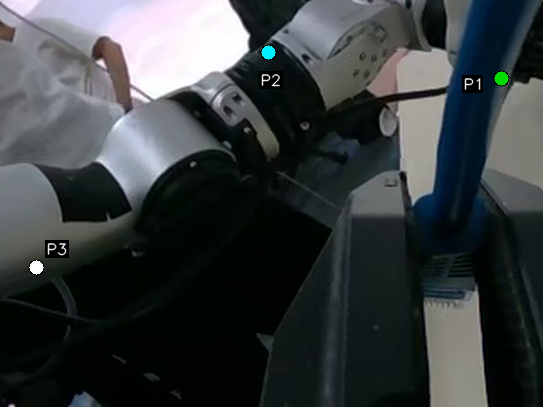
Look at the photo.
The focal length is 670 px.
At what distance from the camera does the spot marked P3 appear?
approx. 358 millimetres
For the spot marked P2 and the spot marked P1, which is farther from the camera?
the spot marked P2
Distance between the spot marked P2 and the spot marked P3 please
approx. 176 millimetres
